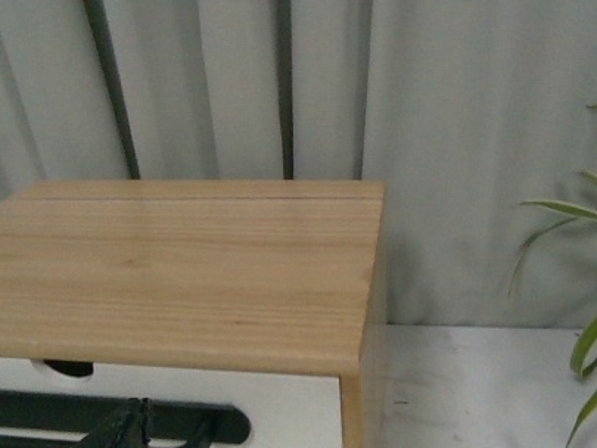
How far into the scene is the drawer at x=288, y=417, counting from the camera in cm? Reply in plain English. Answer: About 32.4 cm.
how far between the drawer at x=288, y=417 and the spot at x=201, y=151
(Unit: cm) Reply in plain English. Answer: Straight line: 35.3 cm.
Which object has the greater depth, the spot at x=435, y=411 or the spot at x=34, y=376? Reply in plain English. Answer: The spot at x=435, y=411 is farther.
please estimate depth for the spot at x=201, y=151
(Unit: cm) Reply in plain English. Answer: Around 61.1 cm.
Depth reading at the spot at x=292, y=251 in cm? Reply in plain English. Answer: 42.1 cm, roughly.
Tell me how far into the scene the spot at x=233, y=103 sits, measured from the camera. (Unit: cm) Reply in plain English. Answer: 56.4 cm from the camera.
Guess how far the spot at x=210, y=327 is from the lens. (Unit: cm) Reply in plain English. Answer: Somewhere near 33.6 cm.
